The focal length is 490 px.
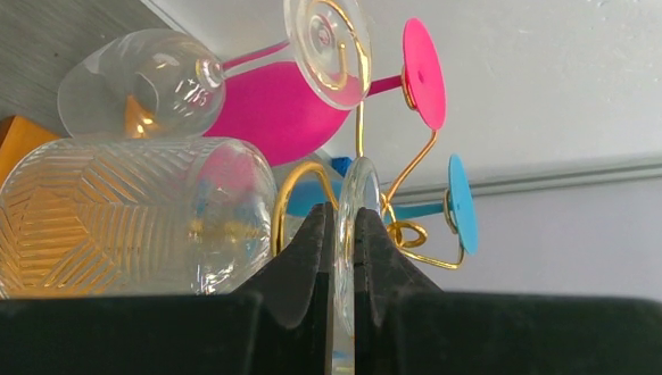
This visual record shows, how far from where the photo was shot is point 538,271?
886mm

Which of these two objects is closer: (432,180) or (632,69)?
(632,69)

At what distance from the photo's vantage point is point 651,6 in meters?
0.521

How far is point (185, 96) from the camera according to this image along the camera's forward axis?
296mm

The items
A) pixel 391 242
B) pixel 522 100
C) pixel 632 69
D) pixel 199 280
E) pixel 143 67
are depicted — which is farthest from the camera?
pixel 522 100

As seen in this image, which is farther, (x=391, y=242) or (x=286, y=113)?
(x=286, y=113)

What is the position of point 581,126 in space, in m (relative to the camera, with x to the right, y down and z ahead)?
(0.402, -0.097, 0.765)

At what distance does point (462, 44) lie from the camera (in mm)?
611

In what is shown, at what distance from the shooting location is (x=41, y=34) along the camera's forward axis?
44.9 centimetres

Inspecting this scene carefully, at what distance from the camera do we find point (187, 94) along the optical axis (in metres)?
0.296

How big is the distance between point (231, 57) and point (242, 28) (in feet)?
0.233

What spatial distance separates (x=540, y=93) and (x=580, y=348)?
736mm

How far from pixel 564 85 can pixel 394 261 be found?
26.39 inches

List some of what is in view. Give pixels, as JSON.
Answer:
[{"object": "clear ribbed wine glass", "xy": [132, 231]}]

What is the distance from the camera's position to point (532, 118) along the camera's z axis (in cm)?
75.4

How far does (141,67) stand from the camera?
28.9 centimetres

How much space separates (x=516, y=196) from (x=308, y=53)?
83.5cm

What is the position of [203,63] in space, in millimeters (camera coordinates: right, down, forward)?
(-79, -77, 302)
